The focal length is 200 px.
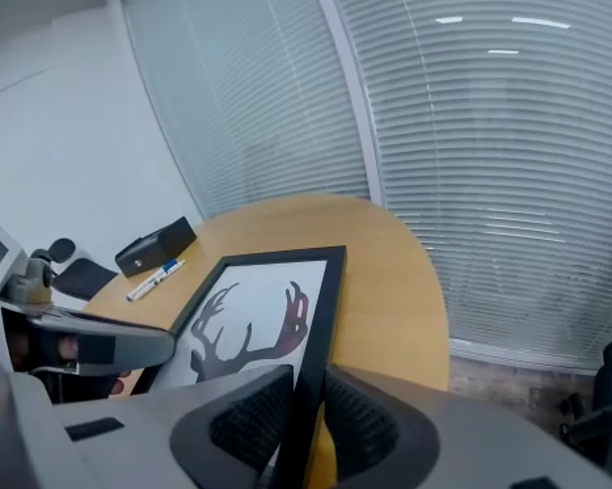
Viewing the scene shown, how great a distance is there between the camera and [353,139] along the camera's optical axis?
0.54 meters

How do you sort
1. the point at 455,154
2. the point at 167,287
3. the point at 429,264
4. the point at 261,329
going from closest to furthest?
the point at 261,329, the point at 429,264, the point at 167,287, the point at 455,154

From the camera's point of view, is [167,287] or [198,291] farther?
[167,287]

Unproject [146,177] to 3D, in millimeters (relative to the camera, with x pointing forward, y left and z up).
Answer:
(1085, 1053, 465)

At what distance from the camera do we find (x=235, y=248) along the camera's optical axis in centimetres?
41.3

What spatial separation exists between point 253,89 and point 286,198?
0.41 meters

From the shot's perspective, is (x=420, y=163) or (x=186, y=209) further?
(x=186, y=209)

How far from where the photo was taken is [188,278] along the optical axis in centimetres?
35.6

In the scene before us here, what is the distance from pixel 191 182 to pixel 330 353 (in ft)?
4.39

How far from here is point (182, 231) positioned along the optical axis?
0.56 meters

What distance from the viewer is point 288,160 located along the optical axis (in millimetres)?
695

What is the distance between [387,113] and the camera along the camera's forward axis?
0.45 m

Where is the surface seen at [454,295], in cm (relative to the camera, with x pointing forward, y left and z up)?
(60.3, -53.7, -17.5)

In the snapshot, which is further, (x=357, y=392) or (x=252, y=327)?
(x=252, y=327)

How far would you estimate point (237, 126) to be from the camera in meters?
0.72

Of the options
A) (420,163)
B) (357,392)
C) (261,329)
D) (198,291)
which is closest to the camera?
(357,392)

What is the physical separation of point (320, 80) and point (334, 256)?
1.897 feet

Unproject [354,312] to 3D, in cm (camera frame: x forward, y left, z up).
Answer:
(17.5, -4.5, -6.3)

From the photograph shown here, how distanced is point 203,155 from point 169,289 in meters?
0.84

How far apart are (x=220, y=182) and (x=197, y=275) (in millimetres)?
772

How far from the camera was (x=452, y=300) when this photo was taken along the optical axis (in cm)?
61.4

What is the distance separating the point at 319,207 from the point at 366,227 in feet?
0.64

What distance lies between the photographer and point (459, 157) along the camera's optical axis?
1.346 feet
